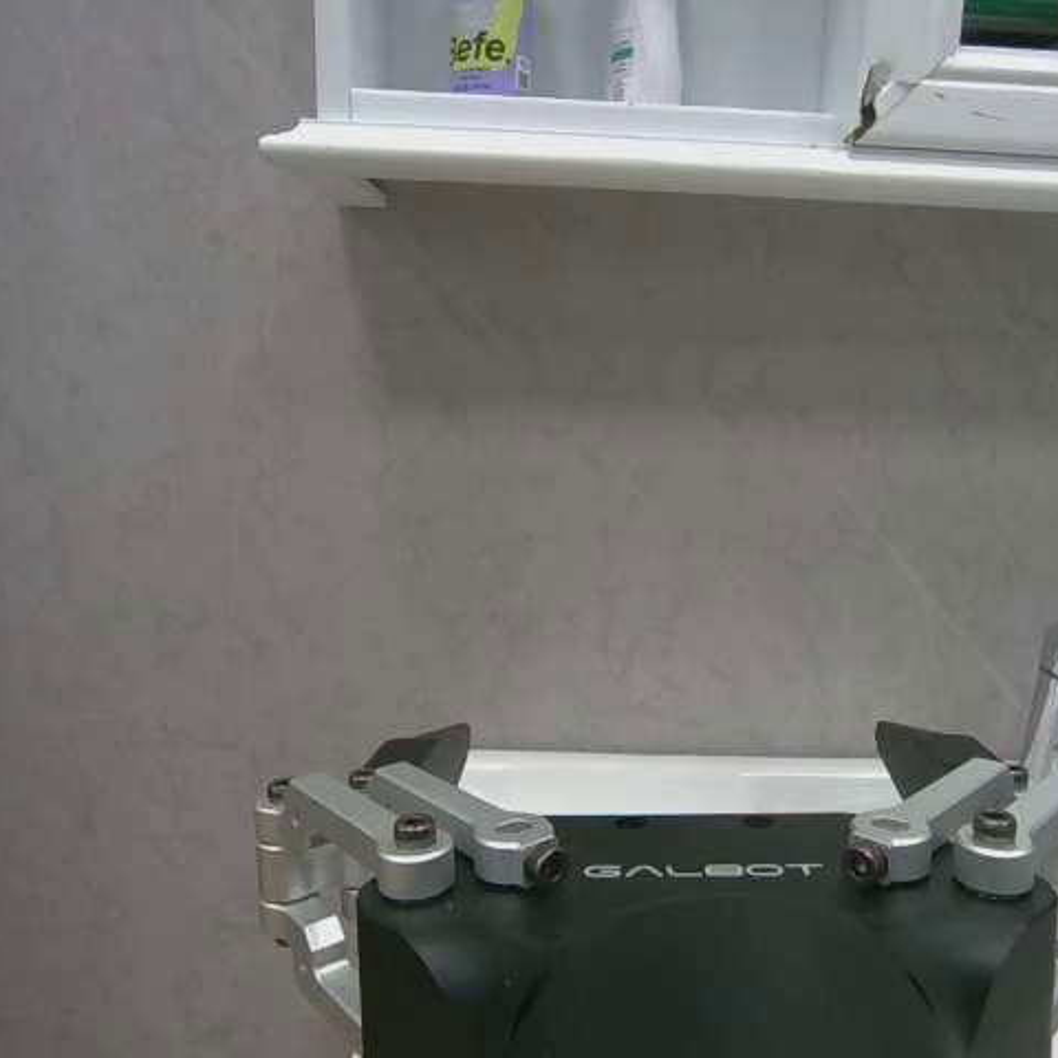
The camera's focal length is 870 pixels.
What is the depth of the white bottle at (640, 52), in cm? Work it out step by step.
Real size: about 4.0 cm
Edge pixels: (609, 52), (679, 52)
Size in pixels = 679 - 609 = 70 px
Depth = focal length * real size / size in pixels = 870 * 4.0 / 70 = 49.7 cm
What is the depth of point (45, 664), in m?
0.60
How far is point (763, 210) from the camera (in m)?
0.55
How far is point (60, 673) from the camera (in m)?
0.60
